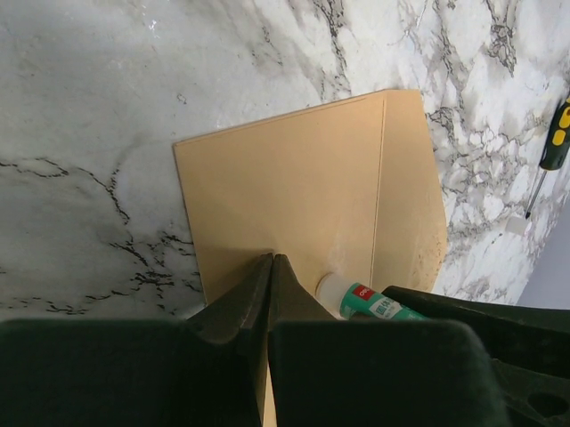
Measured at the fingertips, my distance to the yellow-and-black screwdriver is 42 centimeters.
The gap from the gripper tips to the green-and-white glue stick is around 5 centimeters.
